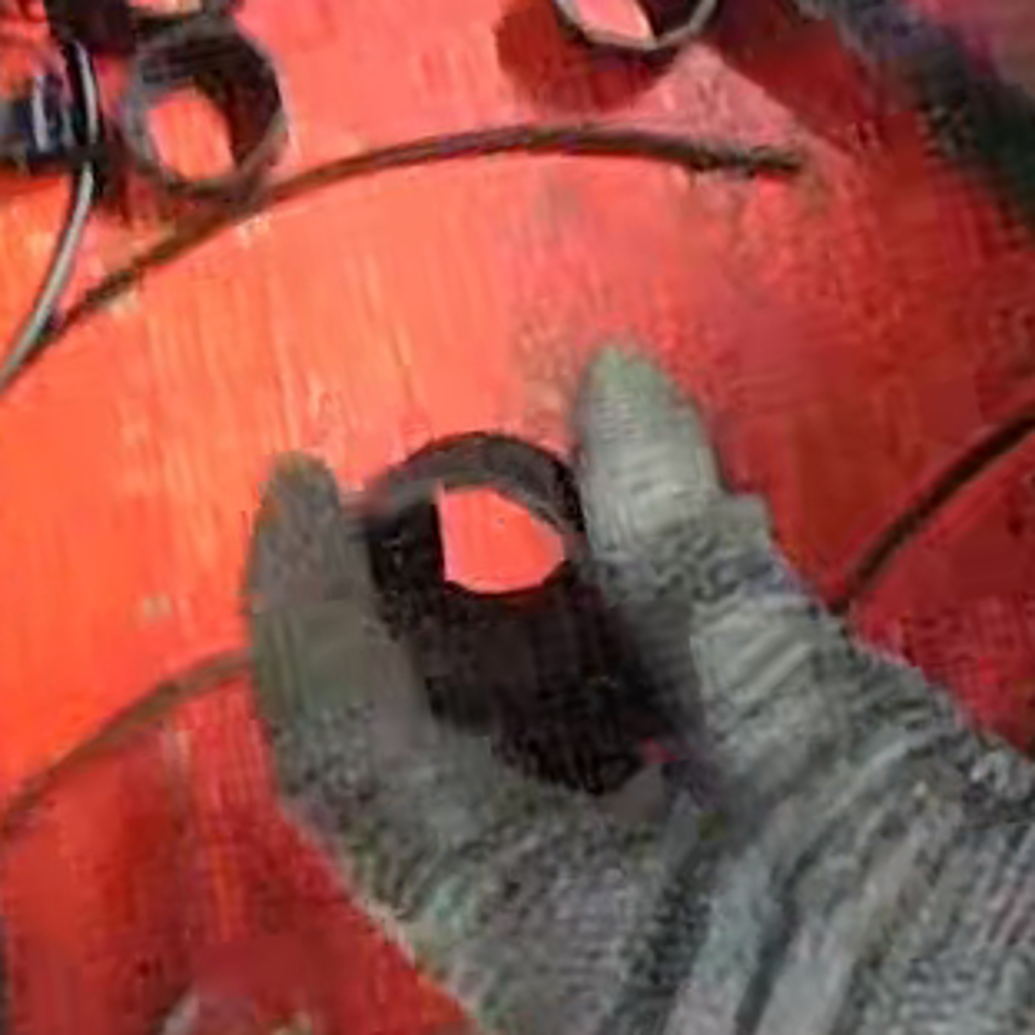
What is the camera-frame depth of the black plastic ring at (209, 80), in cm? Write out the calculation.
Edges: (200, 20), (199, 204)
True size across the view ≈ 3.5 cm
Size in pixels = √((200 − 199)² + (204 − 20)²) = 184 px
Focal length ≈ 2000 px
Depth = focal length × true size ÷ size in pixels = 2000 × 3.5 ÷ 184 = 38.0 cm
